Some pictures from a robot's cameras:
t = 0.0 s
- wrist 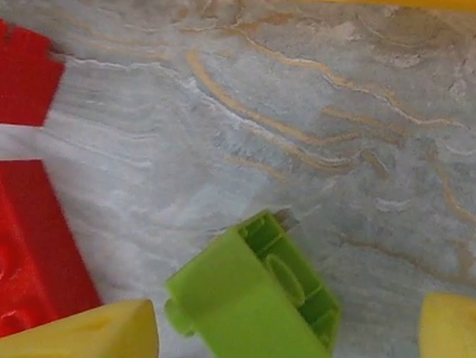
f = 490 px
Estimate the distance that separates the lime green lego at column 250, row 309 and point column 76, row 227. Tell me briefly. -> Around 6.7 cm.
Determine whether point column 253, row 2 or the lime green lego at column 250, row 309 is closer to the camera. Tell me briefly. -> The lime green lego at column 250, row 309, by the look of it.
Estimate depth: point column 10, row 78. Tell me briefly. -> It's 12.5 cm away.
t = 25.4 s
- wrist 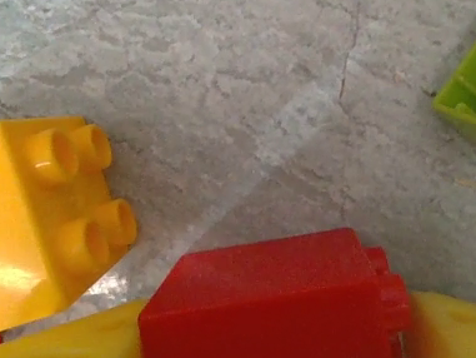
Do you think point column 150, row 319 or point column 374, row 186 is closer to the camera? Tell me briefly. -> The nearer one is point column 150, row 319.
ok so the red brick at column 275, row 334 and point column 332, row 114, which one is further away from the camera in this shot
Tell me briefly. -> Point column 332, row 114 is more distant.
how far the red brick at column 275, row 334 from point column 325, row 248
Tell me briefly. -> Estimated: 2.4 cm.
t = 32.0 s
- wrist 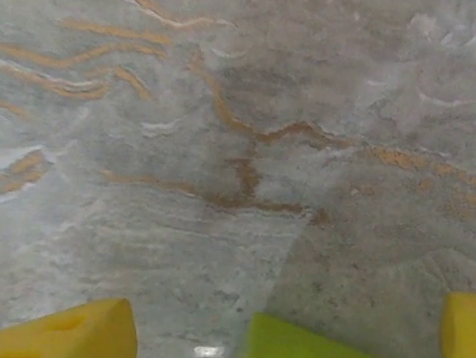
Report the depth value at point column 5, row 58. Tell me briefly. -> The camera is 10.3 cm from point column 5, row 58.
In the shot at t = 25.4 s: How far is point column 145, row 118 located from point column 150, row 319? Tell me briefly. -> Roughly 4.5 cm in a straight line.
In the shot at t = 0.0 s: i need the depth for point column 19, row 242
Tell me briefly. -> Looks like 12.5 cm.
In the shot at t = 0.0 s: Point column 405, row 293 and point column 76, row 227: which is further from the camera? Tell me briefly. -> Point column 76, row 227 lies farther out.
